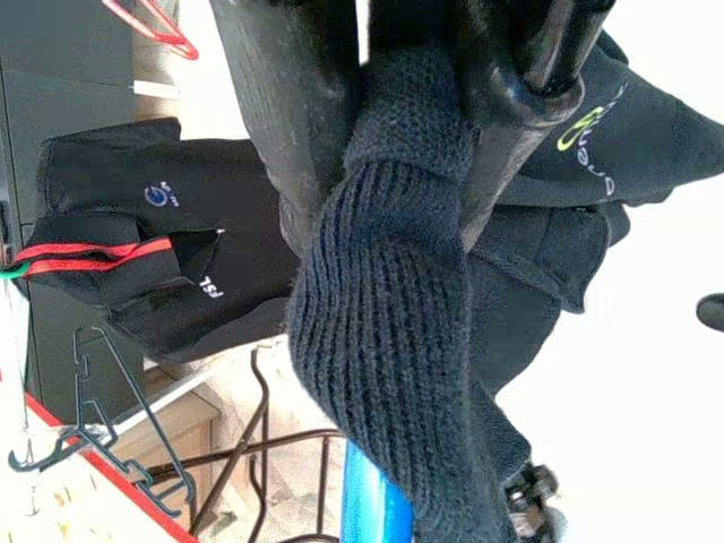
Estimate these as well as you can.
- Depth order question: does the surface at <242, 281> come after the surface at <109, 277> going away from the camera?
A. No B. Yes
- B
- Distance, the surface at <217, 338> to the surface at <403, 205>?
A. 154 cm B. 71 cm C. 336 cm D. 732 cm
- B
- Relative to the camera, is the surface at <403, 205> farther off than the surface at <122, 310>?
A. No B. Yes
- A
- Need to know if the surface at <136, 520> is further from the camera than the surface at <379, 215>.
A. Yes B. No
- A
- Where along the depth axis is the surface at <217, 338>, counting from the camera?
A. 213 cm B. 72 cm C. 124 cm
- B
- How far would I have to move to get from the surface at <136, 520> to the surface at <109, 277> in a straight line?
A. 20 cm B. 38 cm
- B
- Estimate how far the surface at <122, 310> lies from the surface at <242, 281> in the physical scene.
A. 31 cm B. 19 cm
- B
